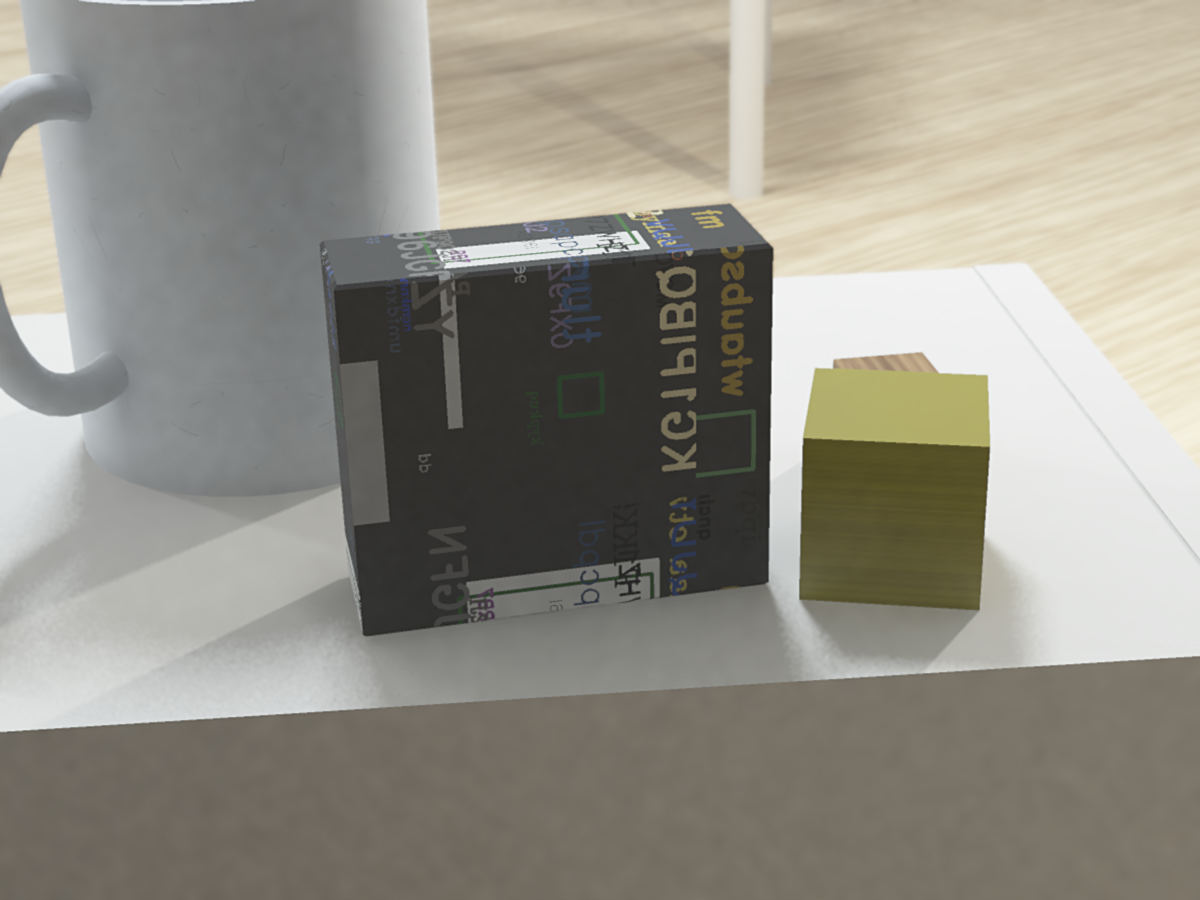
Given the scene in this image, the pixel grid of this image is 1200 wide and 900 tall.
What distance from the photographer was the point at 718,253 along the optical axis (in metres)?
0.375

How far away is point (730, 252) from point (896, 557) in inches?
2.83

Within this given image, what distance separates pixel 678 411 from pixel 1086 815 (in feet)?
0.381

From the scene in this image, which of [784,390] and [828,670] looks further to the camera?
[784,390]

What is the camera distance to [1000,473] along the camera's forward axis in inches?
17.92

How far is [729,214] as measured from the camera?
0.394 meters

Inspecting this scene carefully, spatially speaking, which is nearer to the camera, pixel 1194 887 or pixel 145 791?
pixel 145 791

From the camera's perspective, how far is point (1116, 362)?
1307mm

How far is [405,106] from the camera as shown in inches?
17.40

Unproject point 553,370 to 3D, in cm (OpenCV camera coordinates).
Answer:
(-0.9, -1.5, 37.8)

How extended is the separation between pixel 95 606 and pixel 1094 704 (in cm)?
20.5

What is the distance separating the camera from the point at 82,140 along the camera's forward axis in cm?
42.7

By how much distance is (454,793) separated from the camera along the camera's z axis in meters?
0.379

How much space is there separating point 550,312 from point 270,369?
9.5 cm

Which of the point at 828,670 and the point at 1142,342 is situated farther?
the point at 1142,342

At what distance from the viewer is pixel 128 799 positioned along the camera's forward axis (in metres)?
0.373

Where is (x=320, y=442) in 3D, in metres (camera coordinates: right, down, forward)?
(-0.065, -0.002, 0.452)

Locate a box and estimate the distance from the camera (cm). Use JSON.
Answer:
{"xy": [551, 413], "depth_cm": 38.1}
